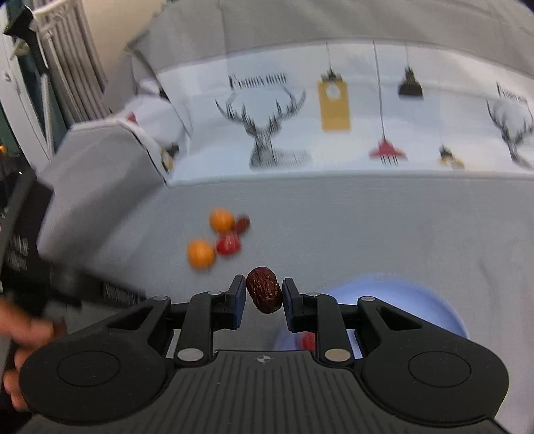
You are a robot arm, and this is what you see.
Hmm, which would you say is smaller in real life, the orange fruit at 201,252 or the wrinkled dried date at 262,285?

the wrinkled dried date

The orange fruit at 201,252 stays put; to reach it, must the wrinkled dried date move farther from the camera or closer to it?

farther

In the picture, is the light blue plate at 410,297 further left or further right than the orange fruit at 201,252?

right

To reach the red fruit at 229,243, which way would the light blue plate at 410,297 need to slide across the image, right or left?

left

Is the 20 millimetres opening of the gripper wide enough for the red fruit at 229,243? True or false?

false

hey, quick one: if someone slid the red fruit at 229,243 over to the wrinkled dried date, would it be getting closer to the camera or farther from it?

closer

To get to the light blue plate at 410,297 in this view, which way must the wrinkled dried date slide, left or right?

right

